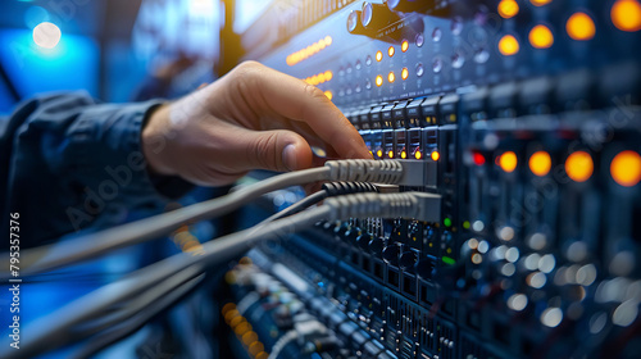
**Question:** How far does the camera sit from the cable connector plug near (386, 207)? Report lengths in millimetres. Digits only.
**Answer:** 217

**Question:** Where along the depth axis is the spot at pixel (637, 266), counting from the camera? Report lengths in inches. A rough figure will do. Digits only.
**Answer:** 6

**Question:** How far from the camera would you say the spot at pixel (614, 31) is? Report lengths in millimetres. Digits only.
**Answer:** 158

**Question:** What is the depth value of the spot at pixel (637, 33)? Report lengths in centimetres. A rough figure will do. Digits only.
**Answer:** 15

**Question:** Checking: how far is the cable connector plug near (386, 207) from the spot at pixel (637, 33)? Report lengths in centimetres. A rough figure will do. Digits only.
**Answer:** 11

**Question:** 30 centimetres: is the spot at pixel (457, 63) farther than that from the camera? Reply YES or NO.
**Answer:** NO

